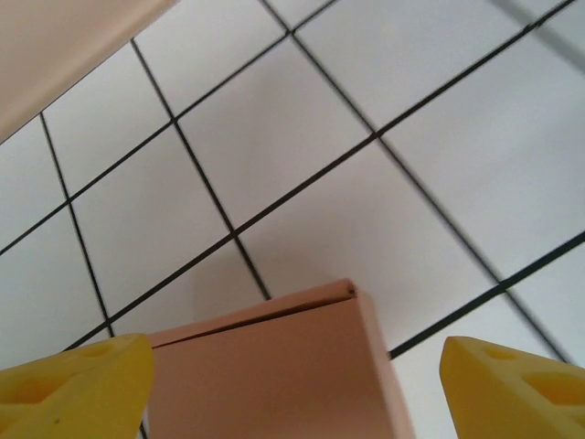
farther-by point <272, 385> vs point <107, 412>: 6.8 centimeters
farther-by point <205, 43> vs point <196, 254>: 4.5 centimeters
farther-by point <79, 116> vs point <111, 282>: 5.2 centimeters
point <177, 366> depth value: 15.6 centimeters
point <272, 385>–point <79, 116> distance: 26.2 centimeters
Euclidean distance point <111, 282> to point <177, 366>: 10.5 centimeters
